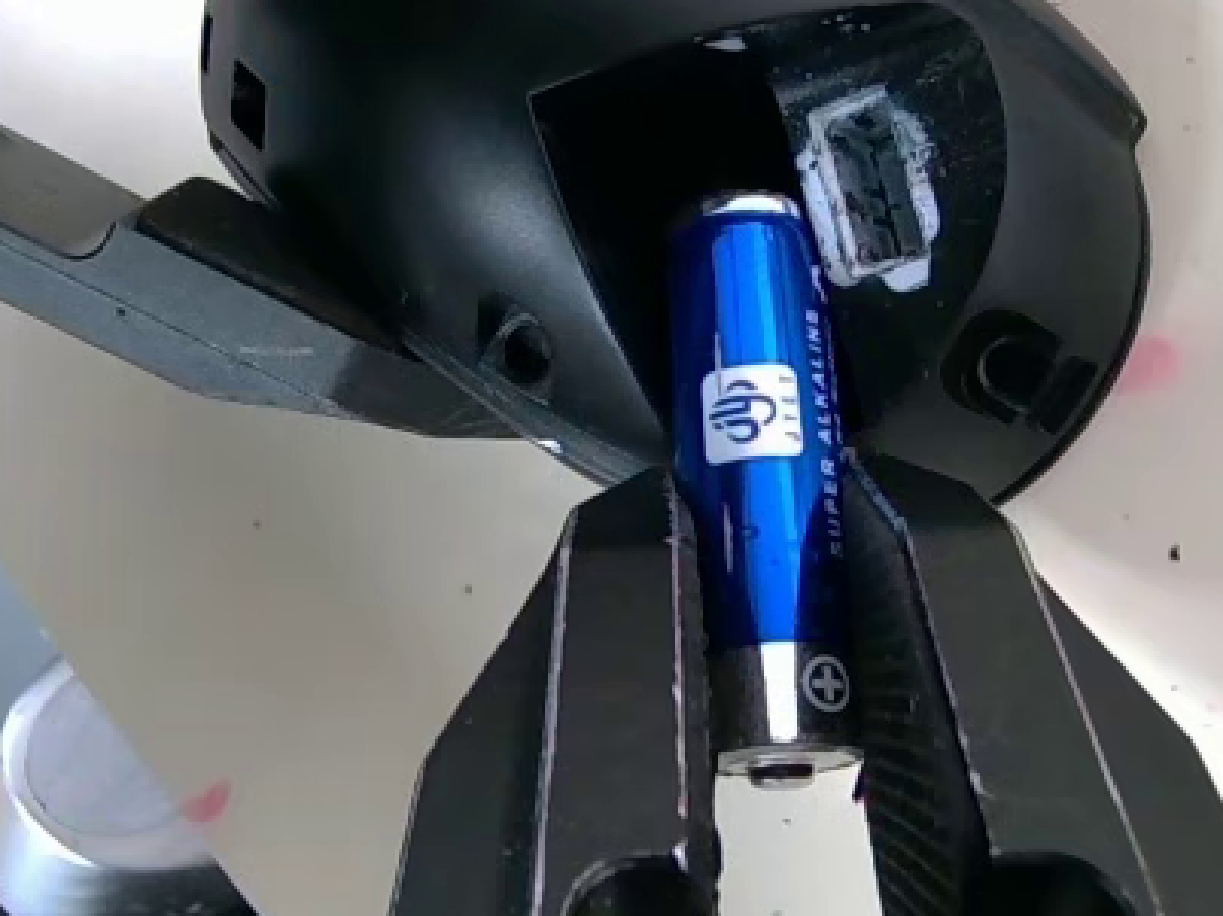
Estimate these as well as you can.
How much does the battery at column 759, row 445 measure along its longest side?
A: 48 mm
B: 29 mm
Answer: A
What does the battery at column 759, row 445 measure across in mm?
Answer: 12 mm
